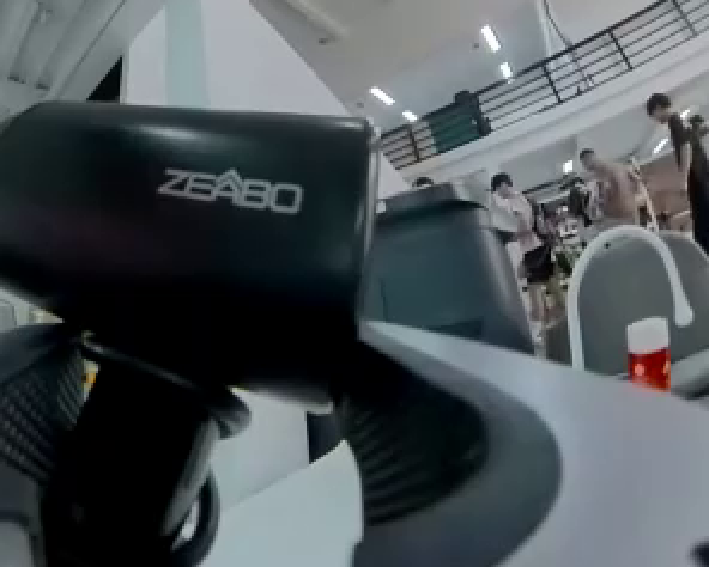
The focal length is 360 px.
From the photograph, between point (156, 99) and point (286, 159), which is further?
point (156, 99)

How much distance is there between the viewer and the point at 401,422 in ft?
0.33

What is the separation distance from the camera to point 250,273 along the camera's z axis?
0.275 feet

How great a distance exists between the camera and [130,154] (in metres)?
0.08

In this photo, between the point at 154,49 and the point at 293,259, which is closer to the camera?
the point at 293,259

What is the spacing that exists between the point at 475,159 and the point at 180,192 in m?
6.05

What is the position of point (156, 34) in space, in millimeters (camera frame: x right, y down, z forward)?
(-983, -1287, 1389)

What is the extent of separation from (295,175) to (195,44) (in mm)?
1005

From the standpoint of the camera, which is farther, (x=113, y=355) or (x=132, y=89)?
(x=132, y=89)

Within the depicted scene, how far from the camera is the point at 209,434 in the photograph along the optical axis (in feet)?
0.35

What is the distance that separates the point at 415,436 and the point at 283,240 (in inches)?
2.26

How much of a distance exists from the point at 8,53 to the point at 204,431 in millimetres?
2895

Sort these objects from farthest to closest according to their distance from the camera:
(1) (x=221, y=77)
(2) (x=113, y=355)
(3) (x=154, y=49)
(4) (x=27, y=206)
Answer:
(3) (x=154, y=49) → (1) (x=221, y=77) → (2) (x=113, y=355) → (4) (x=27, y=206)

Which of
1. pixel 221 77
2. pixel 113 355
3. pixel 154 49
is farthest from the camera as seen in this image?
pixel 154 49

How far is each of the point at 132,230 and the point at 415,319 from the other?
0.83 metres

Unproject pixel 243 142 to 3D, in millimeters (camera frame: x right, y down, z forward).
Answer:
(-27, -35, 84)

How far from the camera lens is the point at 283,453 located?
2.851ft

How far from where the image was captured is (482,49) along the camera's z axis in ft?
17.05

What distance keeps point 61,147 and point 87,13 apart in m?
2.25

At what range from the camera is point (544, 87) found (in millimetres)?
5080

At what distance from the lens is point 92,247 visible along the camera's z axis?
77 mm

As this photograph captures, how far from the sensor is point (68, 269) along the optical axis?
3.07 inches

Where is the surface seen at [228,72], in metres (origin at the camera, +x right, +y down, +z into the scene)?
(-0.314, -0.560, 0.822)
